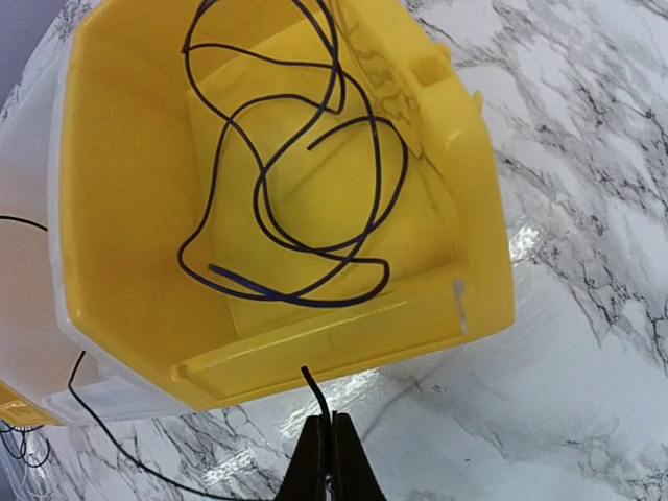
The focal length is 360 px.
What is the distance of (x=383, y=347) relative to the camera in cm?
10.0

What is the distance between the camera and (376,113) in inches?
5.61

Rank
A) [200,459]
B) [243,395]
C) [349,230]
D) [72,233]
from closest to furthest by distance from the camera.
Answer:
[72,233]
[243,395]
[349,230]
[200,459]

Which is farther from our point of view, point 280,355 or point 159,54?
point 159,54

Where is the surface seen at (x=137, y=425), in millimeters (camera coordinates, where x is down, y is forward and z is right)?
(108, 181, -115)

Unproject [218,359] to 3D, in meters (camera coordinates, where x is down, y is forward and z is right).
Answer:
(0.035, 0.107, -0.034)

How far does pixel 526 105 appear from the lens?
125mm

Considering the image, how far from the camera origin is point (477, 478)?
0.116 meters

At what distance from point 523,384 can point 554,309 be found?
0.031 m

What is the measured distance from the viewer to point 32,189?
18.4 centimetres

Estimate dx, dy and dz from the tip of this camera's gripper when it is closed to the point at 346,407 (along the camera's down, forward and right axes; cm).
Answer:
(1.4, 4.5, 0.7)

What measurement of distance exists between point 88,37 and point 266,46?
0.092 metres

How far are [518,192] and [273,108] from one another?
0.378 feet

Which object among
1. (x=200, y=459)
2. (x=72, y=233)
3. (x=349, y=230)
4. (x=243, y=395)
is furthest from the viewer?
(x=200, y=459)

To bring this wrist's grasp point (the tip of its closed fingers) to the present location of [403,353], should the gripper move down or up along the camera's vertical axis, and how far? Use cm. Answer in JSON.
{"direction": "up", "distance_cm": 2.1}

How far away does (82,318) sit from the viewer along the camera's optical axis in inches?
3.55

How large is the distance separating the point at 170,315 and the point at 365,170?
0.311 feet

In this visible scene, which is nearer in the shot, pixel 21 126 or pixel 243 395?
pixel 243 395

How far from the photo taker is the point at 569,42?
11.8cm

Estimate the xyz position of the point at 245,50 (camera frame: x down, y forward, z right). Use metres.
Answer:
(-0.106, 0.170, -0.043)

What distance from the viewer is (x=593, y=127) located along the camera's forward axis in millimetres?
113

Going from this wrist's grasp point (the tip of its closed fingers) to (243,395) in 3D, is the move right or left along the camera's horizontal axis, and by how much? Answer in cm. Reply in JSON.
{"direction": "left", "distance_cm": 3.0}

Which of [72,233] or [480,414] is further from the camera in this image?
[480,414]

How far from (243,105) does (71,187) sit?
0.096 meters

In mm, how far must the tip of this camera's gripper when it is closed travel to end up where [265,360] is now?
29

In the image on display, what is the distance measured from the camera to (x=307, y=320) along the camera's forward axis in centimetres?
9.9

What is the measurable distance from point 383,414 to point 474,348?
45 millimetres
